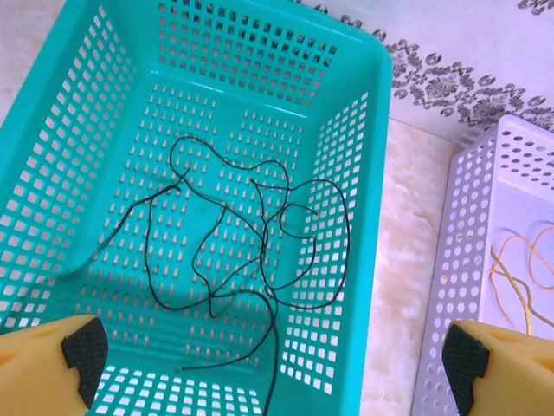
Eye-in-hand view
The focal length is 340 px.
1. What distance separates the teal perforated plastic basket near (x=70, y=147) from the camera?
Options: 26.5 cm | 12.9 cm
26.5 cm
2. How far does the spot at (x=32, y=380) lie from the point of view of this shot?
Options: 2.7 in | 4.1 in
2.7 in
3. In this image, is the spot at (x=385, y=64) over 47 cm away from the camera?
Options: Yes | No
No
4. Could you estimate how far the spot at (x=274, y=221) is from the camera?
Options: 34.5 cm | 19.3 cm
34.5 cm
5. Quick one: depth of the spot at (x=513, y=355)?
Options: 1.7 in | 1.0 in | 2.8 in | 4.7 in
2.8 in
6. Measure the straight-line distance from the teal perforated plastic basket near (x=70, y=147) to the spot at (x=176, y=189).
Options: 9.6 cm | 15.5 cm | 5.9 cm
9.6 cm
